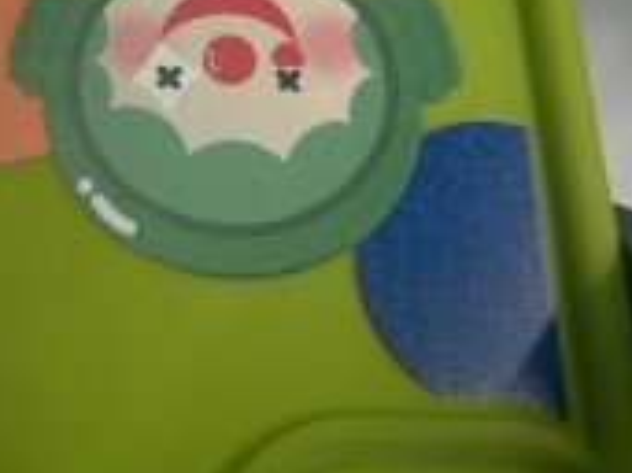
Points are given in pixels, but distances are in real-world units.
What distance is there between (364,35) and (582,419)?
4.1cm

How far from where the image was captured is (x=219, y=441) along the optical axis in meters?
0.07

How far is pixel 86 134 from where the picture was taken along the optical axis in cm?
7.5

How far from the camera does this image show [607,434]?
0.248 feet

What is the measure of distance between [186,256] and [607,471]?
39mm

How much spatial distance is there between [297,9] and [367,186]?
0.02 m

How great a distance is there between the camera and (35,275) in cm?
7.0

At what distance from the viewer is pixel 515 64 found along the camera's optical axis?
3.36 inches

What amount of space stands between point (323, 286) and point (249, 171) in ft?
0.04

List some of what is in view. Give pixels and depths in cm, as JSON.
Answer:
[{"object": "green phone case", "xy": [234, 223], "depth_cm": 7.5}]

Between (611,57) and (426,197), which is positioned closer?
(426,197)

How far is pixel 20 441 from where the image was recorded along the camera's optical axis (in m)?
0.07

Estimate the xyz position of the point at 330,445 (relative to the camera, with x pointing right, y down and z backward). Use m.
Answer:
(0.001, 0.017, -0.070)

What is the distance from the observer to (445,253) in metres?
0.08

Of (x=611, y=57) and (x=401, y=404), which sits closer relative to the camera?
(x=401, y=404)

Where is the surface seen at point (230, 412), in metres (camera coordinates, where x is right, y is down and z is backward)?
(-0.008, 0.015, -0.070)

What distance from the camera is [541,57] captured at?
0.278 ft
